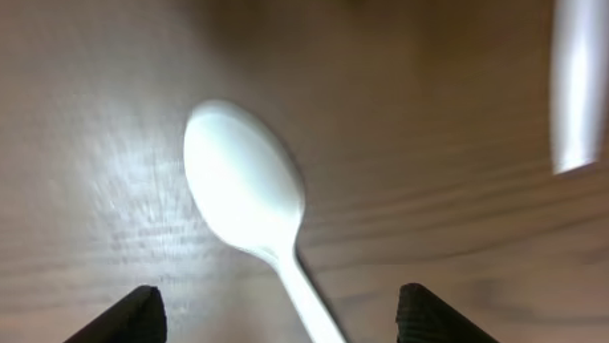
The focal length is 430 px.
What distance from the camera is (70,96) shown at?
136mm

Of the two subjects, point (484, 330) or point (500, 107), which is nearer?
point (500, 107)

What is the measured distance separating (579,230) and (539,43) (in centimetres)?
8.9

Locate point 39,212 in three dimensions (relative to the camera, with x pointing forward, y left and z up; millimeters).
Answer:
(154, 100, -15)

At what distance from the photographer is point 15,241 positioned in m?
0.159

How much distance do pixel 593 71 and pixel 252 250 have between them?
5.57 inches

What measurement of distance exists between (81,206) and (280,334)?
4.13 inches

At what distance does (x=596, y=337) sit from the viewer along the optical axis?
8.98 inches

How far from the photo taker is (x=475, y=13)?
14.2 centimetres

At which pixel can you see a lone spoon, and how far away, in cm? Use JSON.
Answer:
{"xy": [244, 184], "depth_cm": 16.0}

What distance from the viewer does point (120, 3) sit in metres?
0.125

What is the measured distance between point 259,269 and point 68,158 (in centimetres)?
8.6

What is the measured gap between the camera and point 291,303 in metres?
0.192

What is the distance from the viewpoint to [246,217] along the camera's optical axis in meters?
0.167

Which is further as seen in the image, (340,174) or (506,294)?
(506,294)

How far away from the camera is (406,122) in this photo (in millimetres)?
157

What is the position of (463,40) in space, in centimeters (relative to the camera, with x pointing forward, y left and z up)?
(14.6, -5.3, 4.3)

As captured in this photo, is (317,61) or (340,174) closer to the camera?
(317,61)
